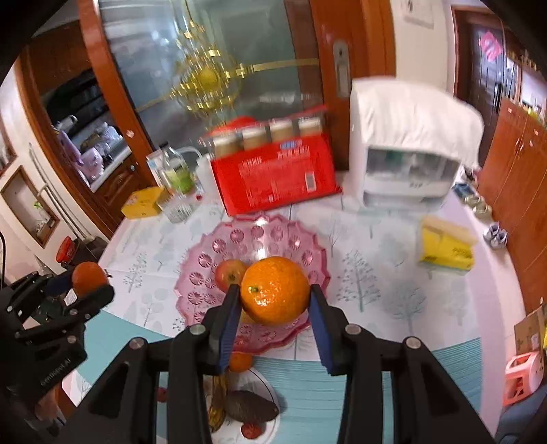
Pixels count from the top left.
What distance is the point at (419, 313) from the camera at? Report lengths in cm. Answer: 29.6 cm
Tell me if the point at (208, 121) is farther away than the point at (394, 106). True or false? Answer: true
The point at (201, 133) and the point at (264, 386): which one is nearer to the camera? Answer: the point at (264, 386)
Report the depth value at the point at (107, 259). Report lengths in cm. Answer: 53.7 cm
What's the depth of the point at (337, 316) in this frame? Report lengths in cm. Answer: 8.7 cm
